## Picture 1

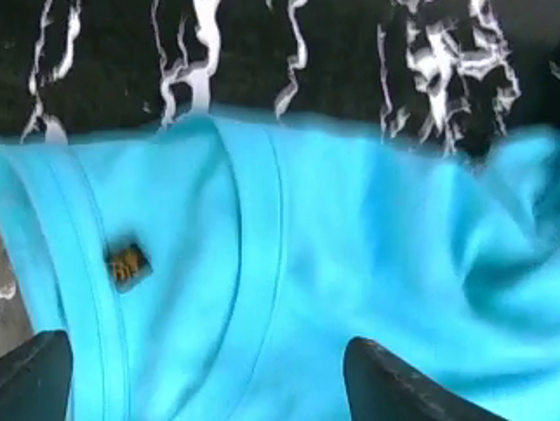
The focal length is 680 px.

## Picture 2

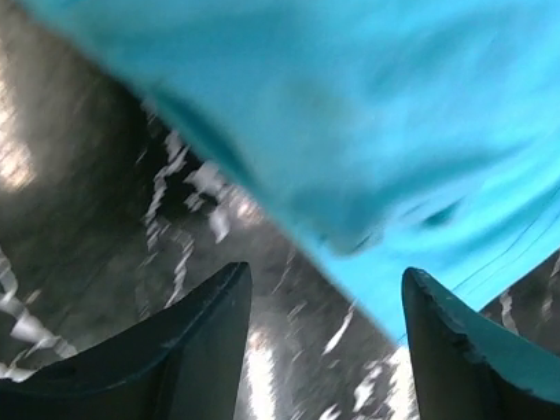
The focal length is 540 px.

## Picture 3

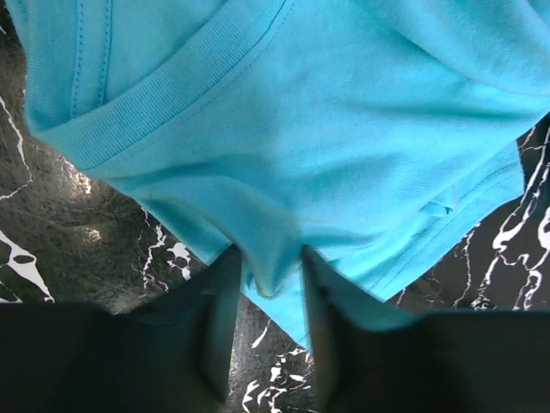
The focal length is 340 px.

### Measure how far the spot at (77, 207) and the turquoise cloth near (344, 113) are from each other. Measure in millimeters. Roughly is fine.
118 mm

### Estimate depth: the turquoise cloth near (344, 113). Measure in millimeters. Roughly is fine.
133 mm

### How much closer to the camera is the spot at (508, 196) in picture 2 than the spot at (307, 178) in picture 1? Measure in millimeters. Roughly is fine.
78 mm

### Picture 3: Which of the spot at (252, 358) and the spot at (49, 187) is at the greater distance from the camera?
the spot at (252, 358)

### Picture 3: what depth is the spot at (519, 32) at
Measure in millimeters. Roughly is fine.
120 mm

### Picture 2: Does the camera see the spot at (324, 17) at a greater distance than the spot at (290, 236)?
no

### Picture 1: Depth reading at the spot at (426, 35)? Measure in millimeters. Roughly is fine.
293 mm

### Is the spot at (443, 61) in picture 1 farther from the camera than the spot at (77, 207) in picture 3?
yes

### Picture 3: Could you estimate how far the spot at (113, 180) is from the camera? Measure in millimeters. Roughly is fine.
124 mm

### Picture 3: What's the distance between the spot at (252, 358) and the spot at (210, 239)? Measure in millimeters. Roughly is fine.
104 mm

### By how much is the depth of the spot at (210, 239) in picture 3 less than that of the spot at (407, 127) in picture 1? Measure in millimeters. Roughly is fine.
141 mm

